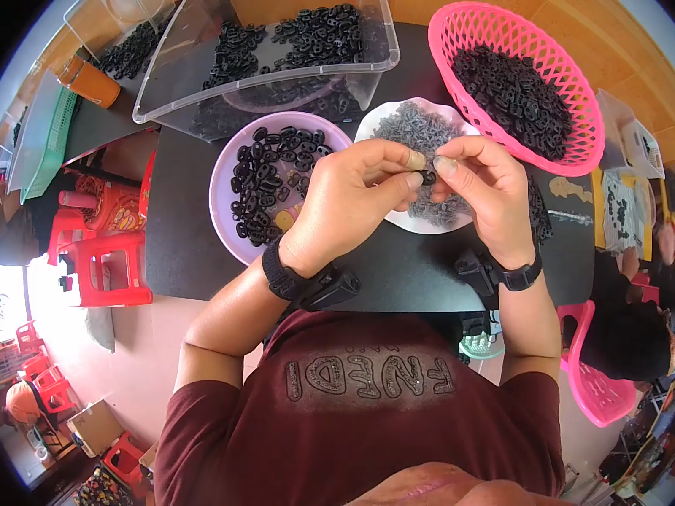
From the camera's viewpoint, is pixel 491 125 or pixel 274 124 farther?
pixel 274 124

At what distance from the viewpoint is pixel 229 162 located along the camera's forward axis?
28.6 centimetres

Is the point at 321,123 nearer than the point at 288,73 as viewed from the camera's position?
No

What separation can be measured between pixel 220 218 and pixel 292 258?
0.465 ft

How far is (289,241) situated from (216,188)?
14.6 cm

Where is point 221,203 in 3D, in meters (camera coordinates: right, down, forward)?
(-0.145, -0.061, 0.296)

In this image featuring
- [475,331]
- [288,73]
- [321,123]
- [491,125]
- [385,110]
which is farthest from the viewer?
[475,331]

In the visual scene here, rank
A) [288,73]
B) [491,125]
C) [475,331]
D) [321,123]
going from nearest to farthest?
[288,73] < [491,125] < [321,123] < [475,331]

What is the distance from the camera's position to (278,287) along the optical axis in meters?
0.227

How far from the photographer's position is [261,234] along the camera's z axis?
31.3 cm

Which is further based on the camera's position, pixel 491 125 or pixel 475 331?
pixel 475 331

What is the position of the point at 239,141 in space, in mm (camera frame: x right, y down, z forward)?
(-119, -135, 277)

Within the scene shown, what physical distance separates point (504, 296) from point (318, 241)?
23.3 centimetres

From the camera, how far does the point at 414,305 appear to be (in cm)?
33.4

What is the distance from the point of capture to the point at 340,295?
254 millimetres

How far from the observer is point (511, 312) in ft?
0.853

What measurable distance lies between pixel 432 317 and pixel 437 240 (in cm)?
17.1

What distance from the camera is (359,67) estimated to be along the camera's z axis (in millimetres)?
179

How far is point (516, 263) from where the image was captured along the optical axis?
0.667 ft

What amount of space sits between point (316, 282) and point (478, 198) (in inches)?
6.50

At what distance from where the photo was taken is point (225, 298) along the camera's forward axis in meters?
0.257

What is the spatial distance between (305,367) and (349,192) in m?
0.172

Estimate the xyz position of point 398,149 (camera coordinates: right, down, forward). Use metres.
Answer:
(0.049, -0.085, 0.197)
